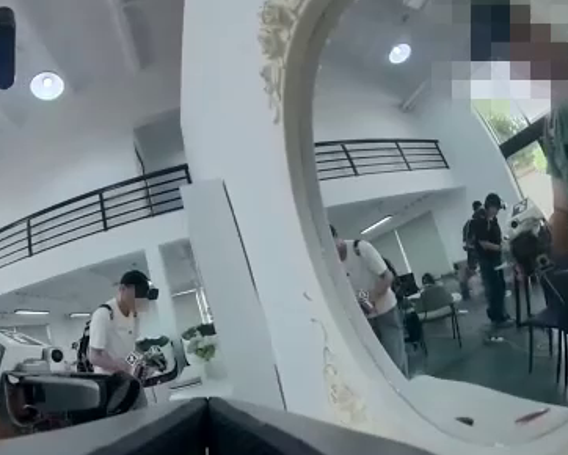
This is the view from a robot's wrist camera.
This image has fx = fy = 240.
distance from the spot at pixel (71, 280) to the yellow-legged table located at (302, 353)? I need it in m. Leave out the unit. Can't see any yellow-legged table.
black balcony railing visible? Yes.
